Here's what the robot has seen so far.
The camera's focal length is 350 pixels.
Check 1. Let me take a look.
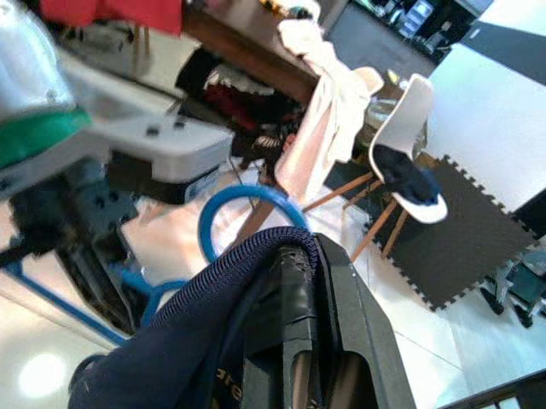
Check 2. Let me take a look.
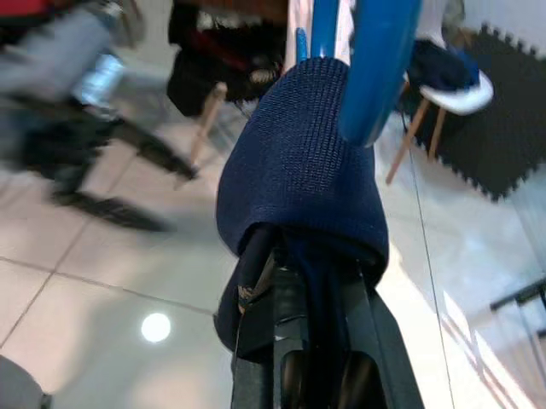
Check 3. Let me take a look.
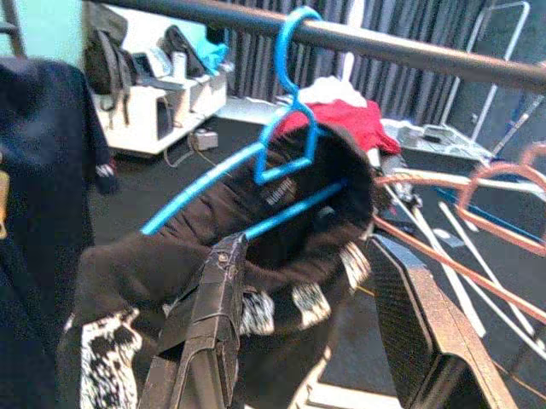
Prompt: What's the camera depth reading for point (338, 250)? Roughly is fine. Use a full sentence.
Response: From the viewpoint of this photo, point (338, 250) is 31 cm away.

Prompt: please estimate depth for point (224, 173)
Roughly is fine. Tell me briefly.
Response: The z-distance from the camera to point (224, 173) is 26 cm.

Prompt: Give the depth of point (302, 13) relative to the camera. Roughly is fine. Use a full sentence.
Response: In this image, the depth of point (302, 13) is roughly 26 cm.

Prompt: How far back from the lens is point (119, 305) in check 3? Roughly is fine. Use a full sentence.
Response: Point (119, 305) in check 3 appears at a camera distance of 21 cm.

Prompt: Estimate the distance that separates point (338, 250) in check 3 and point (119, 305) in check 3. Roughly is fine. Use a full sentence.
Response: The 3D distance between point (338, 250) in check 3 and point (119, 305) in check 3 comes to 18 cm.

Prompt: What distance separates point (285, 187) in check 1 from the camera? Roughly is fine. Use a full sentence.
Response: In camera coordinates, point (285, 187) in check 1 has a depth of 88 cm.

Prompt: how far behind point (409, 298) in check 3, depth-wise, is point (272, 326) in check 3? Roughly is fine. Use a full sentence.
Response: The distance from the camera to point (272, 326) in check 3 exceeds that to point (409, 298) in check 3 by 18 cm.

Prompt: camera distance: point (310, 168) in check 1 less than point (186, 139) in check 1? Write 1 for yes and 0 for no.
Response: 0

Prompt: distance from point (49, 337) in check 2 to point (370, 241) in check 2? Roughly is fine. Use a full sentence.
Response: The distance separating point (49, 337) in check 2 and point (370, 241) in check 2 is roughly 95 cm.

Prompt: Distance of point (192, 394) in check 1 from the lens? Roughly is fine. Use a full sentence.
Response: In camera coordinates, point (192, 394) in check 1 has a depth of 10 cm.

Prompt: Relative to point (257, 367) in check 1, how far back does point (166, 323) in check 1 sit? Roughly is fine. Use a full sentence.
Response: Subtracting the depth of point (257, 367) in check 1 from that of point (166, 323) in check 1 gives 5 cm.

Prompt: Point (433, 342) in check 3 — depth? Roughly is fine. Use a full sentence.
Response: Point (433, 342) in check 3 appears at a camera distance of 7 cm.

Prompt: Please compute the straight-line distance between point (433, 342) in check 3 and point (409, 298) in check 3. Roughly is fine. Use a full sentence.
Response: In the real scene, point (433, 342) in check 3 and point (409, 298) in check 3 are separated by 1 cm, point to point.

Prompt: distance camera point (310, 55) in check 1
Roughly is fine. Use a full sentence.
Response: From the lens, point (310, 55) in check 1 is about 82 cm away.

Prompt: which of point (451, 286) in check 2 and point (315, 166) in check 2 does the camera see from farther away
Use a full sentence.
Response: Comparing how far point (451, 286) in check 2 and point (315, 166) in check 2 are from the camera, the farther is point (451, 286) in check 2.

